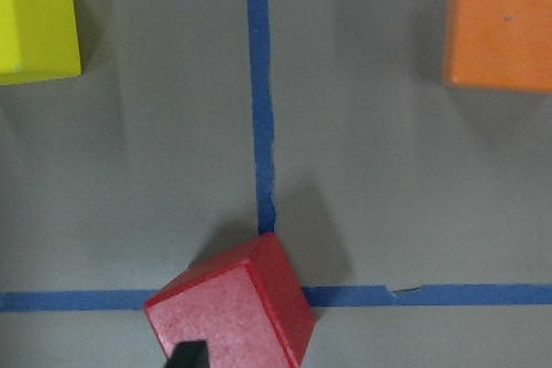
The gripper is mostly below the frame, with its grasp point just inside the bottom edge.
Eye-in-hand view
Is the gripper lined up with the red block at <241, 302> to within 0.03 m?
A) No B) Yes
A
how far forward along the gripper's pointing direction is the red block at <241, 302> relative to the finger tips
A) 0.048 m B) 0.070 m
B
